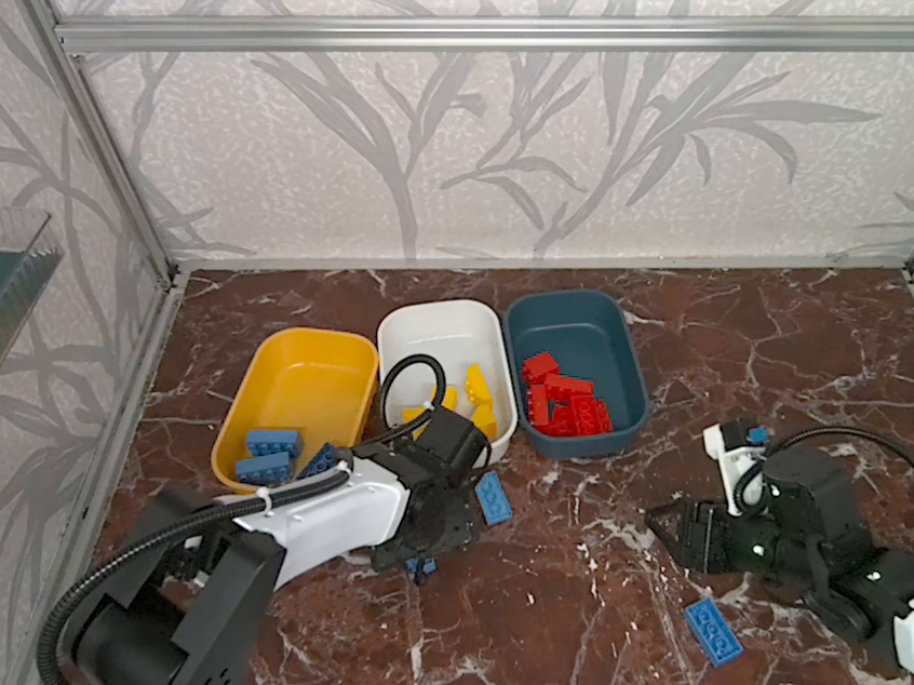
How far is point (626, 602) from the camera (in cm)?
89.7
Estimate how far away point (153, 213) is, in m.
1.183
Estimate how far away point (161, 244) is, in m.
1.218
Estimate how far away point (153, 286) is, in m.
1.265
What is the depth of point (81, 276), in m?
1.063
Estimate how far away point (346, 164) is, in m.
1.136
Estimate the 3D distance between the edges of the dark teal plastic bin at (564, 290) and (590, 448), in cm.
23.0
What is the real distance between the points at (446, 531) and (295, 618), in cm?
20.6
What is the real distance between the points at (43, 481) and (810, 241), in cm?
112.8
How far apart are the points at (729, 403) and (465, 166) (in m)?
0.496
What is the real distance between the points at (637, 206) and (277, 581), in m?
0.856
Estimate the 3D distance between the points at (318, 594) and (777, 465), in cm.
53.1
